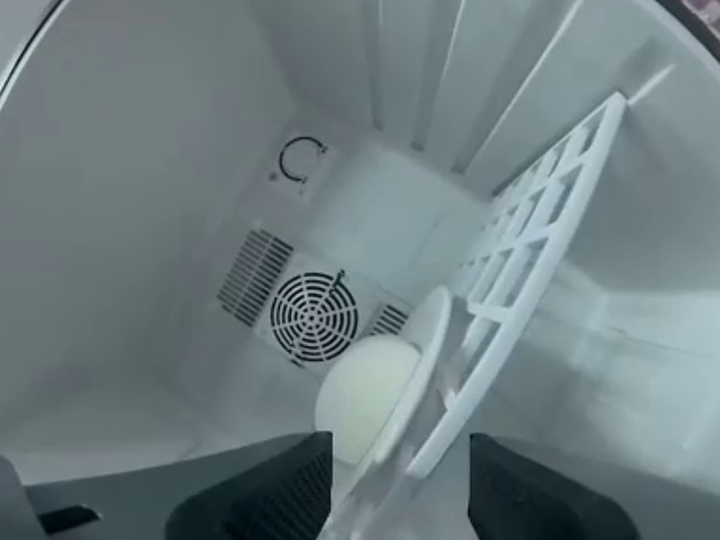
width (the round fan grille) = 83 millimeters
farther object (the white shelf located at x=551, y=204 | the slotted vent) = the slotted vent
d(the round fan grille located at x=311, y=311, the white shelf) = 202 millimeters
